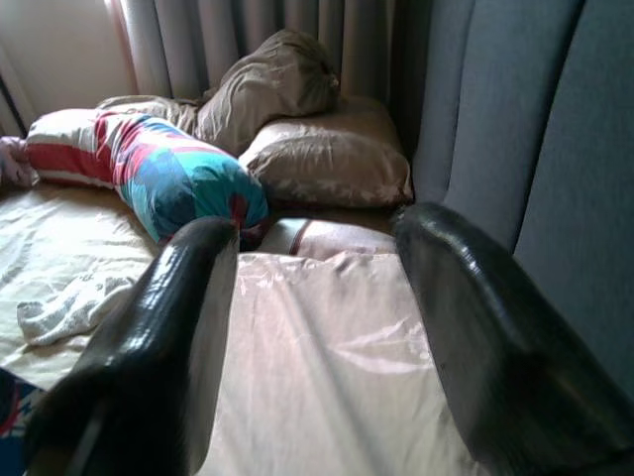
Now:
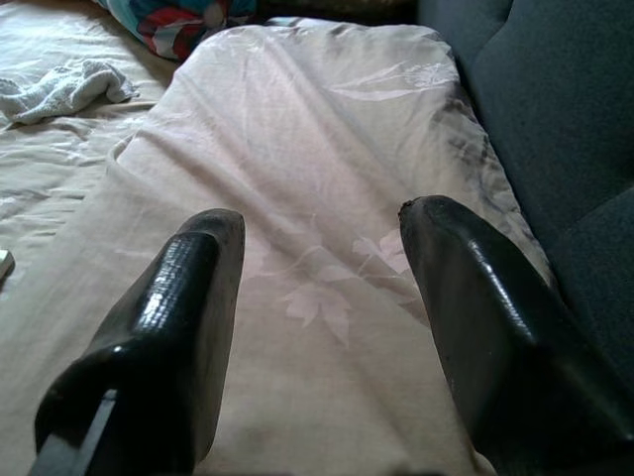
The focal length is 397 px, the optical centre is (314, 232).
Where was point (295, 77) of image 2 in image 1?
[302, 332]
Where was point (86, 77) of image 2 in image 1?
[106, 294]
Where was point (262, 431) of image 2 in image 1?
out of view
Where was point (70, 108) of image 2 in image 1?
[87, 326]
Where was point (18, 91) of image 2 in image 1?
[41, 311]
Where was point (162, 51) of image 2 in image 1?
hidden
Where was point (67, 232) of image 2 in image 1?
out of view
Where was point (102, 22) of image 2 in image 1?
[129, 219]
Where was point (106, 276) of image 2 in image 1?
out of view
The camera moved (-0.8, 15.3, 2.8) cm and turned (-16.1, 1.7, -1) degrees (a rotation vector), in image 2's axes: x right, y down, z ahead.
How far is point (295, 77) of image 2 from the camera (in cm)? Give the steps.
In image 1: (302, 332)
Lens distortion: small
Corrected for the turn = (302, 332) rotated by (16.1, -1.7, 1) degrees = (290, 218)
Shift in y = 218 − 77 = 141 px
Pixels from centre = 218 − 232 = -14 px
Depth = (focal length × move down − pixels from centre × move ahead) / shift = (397 × 15.3 − (-14) × 2.8) / 141 = (6074.1 − (-39.2)) / 141 = 6113.3 / 141 = 43.4 cm
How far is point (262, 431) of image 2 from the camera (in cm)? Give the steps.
In image 1: out of view, so can't triangulate
Estimated depth ≈ 17.3 cm
